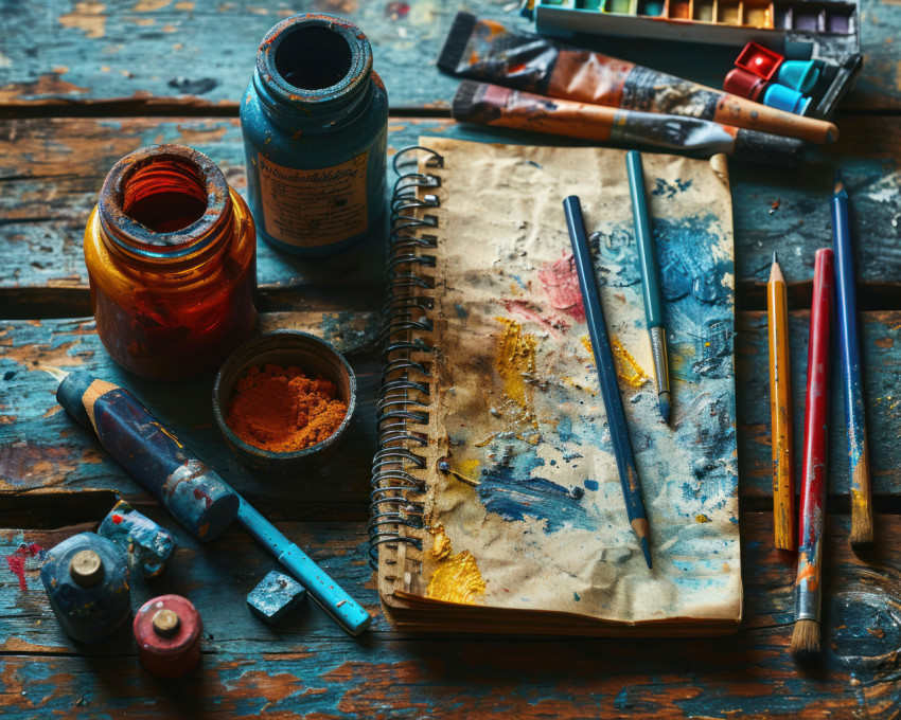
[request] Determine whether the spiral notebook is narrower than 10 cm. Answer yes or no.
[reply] No
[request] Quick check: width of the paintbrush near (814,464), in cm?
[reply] 0.8
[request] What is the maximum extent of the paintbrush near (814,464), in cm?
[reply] 16.3
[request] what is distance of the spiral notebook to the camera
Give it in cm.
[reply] 56.6
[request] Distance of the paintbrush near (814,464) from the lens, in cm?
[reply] 55.7
